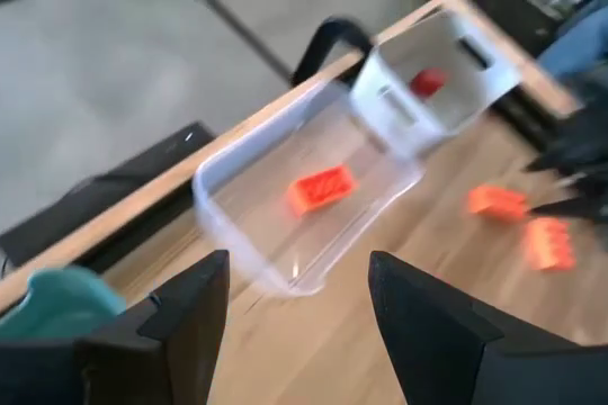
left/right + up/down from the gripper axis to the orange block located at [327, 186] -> 47 millimeters to the right, 58 millimeters down
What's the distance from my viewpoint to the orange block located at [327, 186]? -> 389 millimeters
